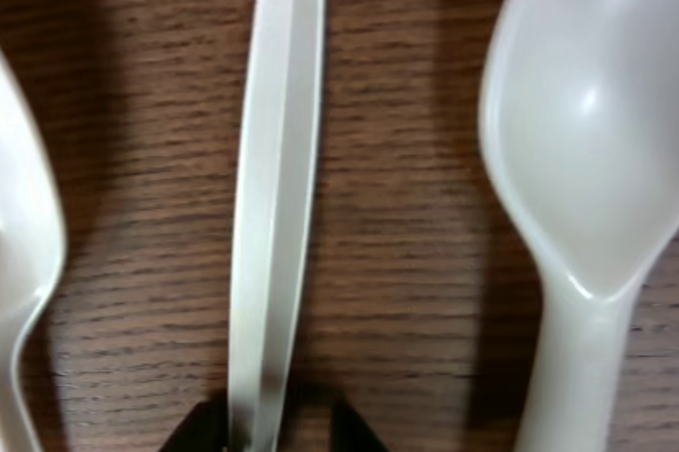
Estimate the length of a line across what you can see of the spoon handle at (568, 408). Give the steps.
True span ≈ 1.4 cm
Edges: (526, 400), (610, 416)
Apparent span = √((610 - 526)² + (416 - 400)²) = 86 px
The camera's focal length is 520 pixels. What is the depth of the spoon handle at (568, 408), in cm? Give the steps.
Distance from the camera = focal length · true span / apparent span = 520 · 1.4 / 86 = 8.5 cm
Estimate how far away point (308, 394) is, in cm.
9.4
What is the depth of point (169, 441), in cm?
7.6
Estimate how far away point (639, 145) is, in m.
0.068
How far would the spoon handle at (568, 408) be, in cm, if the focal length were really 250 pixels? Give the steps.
Distance from the camera = focal length · true span / apparent span = 250 · 1.4 / 86 = 4.1 cm
